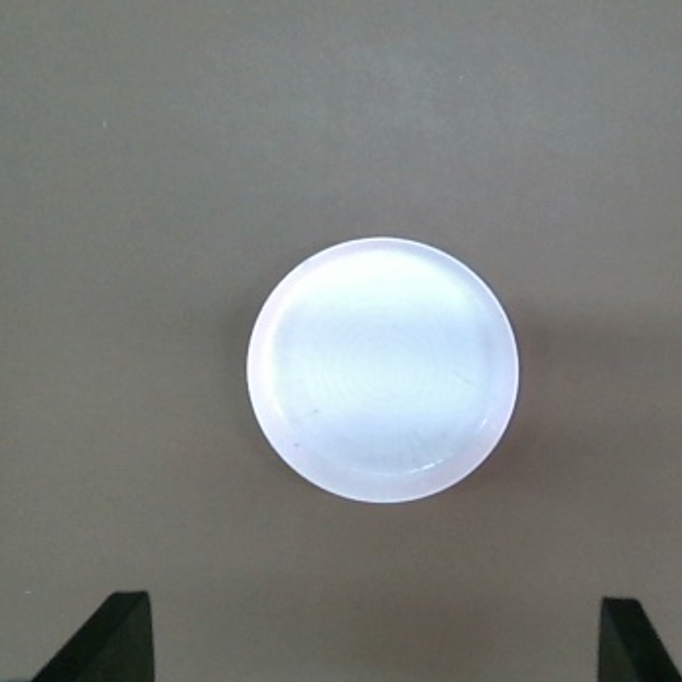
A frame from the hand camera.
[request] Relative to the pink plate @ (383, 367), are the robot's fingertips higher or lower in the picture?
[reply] The robot's fingertips are lower in the picture.
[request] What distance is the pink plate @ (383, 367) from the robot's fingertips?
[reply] Something like 37.4 cm.
